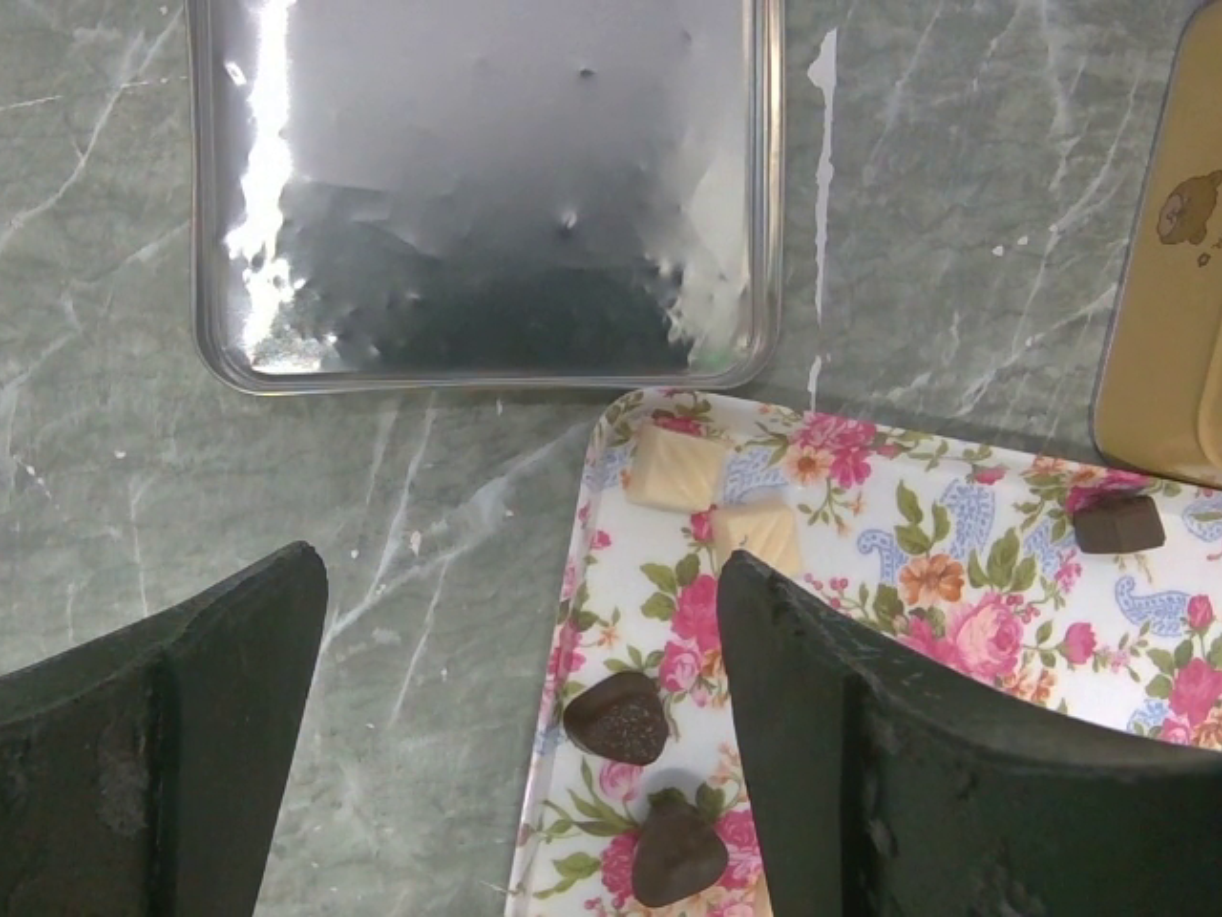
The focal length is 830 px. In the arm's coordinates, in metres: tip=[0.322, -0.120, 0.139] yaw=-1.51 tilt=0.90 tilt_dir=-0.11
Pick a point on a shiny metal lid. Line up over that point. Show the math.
Shiny metal lid: at (489, 182)
Where the gripper would land: (456, 512)
Error right in the image ≈ 0.010 m
Error up in the image ≈ 0.108 m
Image right, in the arm's axes = (cos(yaw), sin(yaw)) = (cos(-1.51), sin(-1.51)) = (0.061, -0.998)
Image up, in the arm's axes = (-sin(yaw), cos(yaw)) = (0.998, 0.061)
Move = error right × image right + error up × image up = 0.010 × (0.061, -0.998) + 0.108 × (0.998, 0.061) = (0.108, -0.003) m
Goal = tip + move = (0.322, -0.120) + (0.108, -0.003) = (0.430, -0.123) m
Distance to move = √(0.108² + (-0.003)²) = 0.108 m
Already lined up (within 0.02 m)? 0.108 ≥ 0.02, so no
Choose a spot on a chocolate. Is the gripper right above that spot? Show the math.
Chocolate: at (611, 715)
Where the gripper would land: (456, 512)
Error right in the image ≈ 0.049 m
Error up in the image ≈ -0.065 m
Image right, in the arm's axes = (cos(yaw), sin(yaw)) = (cos(-1.51), sin(-1.51)) = (0.061, -0.998)
Image up, in the arm's axes = (-sin(yaw), cos(yaw)) = (0.998, 0.061)
Move = error right × image right + error up × image up = 0.049 × (0.061, -0.998) + (-0.065) × (0.998, 0.061) = (-0.062, -0.053) m
Goal = tip + move = (0.322, -0.120) + (-0.062, -0.053) = (0.260, -0.173) m
Distance to move = √((-0.062)² + (-0.053)²) = 0.082 m
Lined up (within 0.02 m)? 0.082 ≥ 0.02, so no
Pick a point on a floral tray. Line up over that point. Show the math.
Floral tray: at (1163, 640)
Where the gripper would land: (456, 512)
Error right in the image ≈ 0.269 m
Error up in the image ≈ -0.050 m
Image right, in the arm's axes = (cos(yaw), sin(yaw)) = (cos(-1.51), sin(-1.51)) = (0.061, -0.998)
Image up, in the arm's axes = (-sin(yaw), cos(yaw)) = (0.998, 0.061)
Move = error right × image right + error up × image up = 0.269 × (0.061, -0.998) + (-0.050) × (0.998, 0.061) = (-0.033, -0.272) m
Goal = tip + move = (0.322, -0.120) + (-0.033, -0.272) = (0.289, -0.392) m
Distance to move = √((-0.033)² + (-0.272)²) = 0.274 m
Already lined up (within 0.02 m)? 0.274 ≥ 0.02, so no
